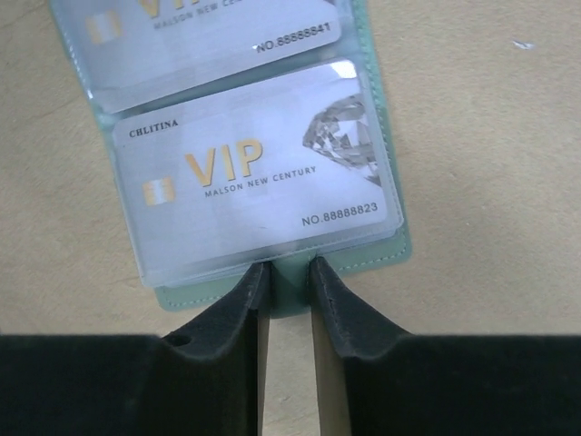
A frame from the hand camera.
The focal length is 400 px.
Question: How far is the surface at (354,341) from me, looking through this camera? (Unit: millimeters)
Answer: Estimated at 72 millimetres.

Question: quick q: the surface at (7,272) farther from cam than the surface at (351,143)? Return a boolean.
Answer: True

Question: depth from camera for the surface at (255,53)
(Unit: millimeters)
Answer: 133 millimetres, roughly.

Question: Looking at this photo, what's the depth of the surface at (144,242)? (Unit: millimeters)
Answer: 144 millimetres or so.

Question: Report the depth value at the surface at (401,277). (Unit: millimeters)
Answer: Approximately 158 millimetres.

Question: For this image, determine the depth of the surface at (450,102). (Unit: millimeters)
Answer: 140 millimetres from the camera.

Question: Give me the direct distance from the surface at (354,341) to the surface at (7,272). (Unit: millimeters)
Answer: approx 165 millimetres

